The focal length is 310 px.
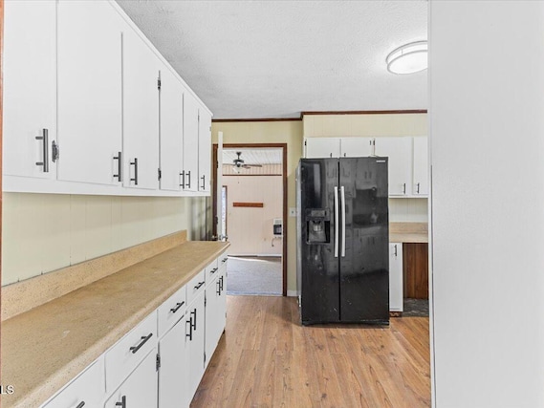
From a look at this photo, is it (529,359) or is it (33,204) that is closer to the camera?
(529,359)

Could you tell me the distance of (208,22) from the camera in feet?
6.64

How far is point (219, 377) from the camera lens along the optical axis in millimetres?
2338

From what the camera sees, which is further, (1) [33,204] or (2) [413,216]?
(2) [413,216]

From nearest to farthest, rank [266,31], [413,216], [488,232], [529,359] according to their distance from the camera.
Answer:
1. [529,359]
2. [488,232]
3. [266,31]
4. [413,216]

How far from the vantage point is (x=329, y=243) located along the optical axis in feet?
10.7

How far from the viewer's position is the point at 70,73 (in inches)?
44.9

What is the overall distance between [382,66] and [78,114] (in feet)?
7.93

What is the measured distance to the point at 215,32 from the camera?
2133 mm

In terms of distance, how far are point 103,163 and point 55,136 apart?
304 mm

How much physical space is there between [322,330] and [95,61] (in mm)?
2973

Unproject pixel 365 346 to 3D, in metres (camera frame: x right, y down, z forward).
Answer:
(0.86, 1.30, 2.87)

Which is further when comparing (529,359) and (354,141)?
(354,141)

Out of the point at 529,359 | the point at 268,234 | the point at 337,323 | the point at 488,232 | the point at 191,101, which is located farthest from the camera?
the point at 268,234

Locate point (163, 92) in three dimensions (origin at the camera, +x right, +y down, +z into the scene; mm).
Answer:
(-693, -717, 2002)

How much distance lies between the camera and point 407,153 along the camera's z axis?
3860mm

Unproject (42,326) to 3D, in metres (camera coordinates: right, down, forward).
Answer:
(-0.83, 0.44, 1.12)

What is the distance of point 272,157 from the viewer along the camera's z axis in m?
6.57

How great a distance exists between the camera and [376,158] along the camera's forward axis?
3.23m

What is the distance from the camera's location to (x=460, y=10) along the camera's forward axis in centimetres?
82

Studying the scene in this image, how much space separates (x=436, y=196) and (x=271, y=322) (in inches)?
110

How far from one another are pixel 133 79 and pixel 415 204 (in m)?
3.64

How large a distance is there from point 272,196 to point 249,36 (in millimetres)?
5846
